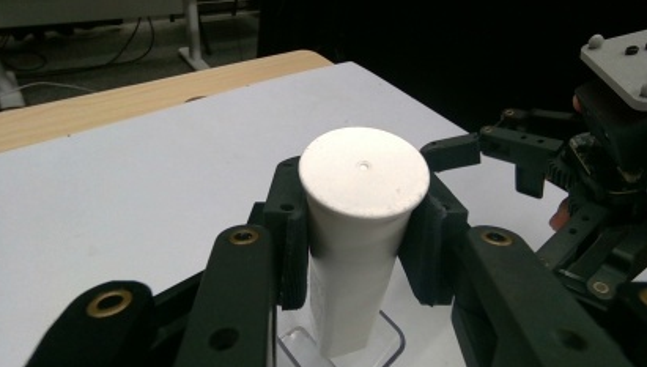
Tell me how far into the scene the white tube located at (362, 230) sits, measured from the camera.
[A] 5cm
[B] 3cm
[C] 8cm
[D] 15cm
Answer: C
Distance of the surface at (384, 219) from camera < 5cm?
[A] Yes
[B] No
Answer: B
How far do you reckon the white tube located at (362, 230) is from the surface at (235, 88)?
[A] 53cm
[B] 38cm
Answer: B
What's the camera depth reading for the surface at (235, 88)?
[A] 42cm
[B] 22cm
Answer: A
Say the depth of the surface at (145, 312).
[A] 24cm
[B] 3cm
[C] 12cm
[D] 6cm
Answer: D
